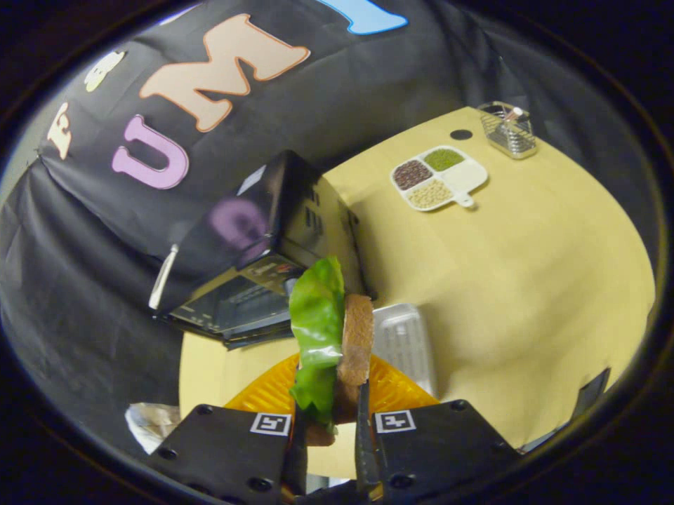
farther from lens, the green-lettuce brown-bread sandwich at pixel [333, 344] or the surface at [380, 168] = surface at [380, 168]
real distance the green-lettuce brown-bread sandwich at pixel [333, 344] to the surface at [213, 260] (centimeters) = 20
est. distance the surface at [368, 155] to the surface at [441, 326] (centimeters) = 46
farther target (the surface at [156, 155], the surface at [213, 260]) = surface at [156, 155]
the surface at [368, 155] distance from viewpoint (centimeters) = 51
the surface at [309, 393] depth value (centimeters) = 8
the surface at [493, 184] distance from lens (centimeters) = 29
the surface at [441, 326] depth estimate (centimeters) = 25
